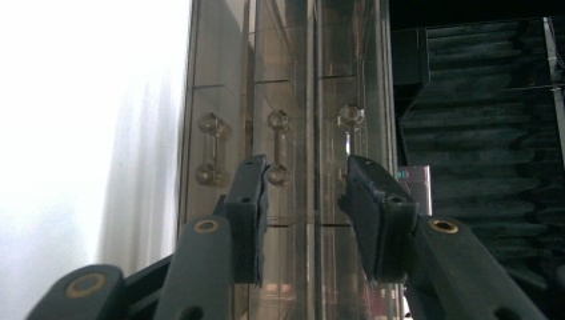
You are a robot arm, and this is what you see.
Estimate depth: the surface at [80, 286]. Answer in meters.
about 0.051m
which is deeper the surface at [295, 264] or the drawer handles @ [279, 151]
the drawer handles @ [279, 151]
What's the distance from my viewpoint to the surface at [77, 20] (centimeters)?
about 9.3cm
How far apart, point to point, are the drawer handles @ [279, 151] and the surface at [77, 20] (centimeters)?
about 8.8cm
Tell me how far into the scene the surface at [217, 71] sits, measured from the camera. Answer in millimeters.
about 152mm
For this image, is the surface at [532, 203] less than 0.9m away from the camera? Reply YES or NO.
NO
